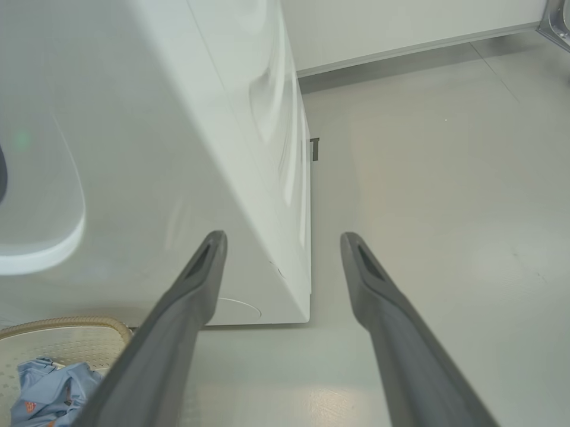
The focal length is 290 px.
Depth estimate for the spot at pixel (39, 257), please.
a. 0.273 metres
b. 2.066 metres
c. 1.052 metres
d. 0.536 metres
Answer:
a
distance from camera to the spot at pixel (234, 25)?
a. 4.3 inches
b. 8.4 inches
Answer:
b
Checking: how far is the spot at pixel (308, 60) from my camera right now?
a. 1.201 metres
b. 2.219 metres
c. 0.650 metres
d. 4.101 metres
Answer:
c
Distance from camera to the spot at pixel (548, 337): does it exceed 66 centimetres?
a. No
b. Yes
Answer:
a
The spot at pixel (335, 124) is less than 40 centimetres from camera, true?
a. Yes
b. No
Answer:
b
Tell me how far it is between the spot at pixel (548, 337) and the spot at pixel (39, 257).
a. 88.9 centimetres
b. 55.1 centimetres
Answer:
b
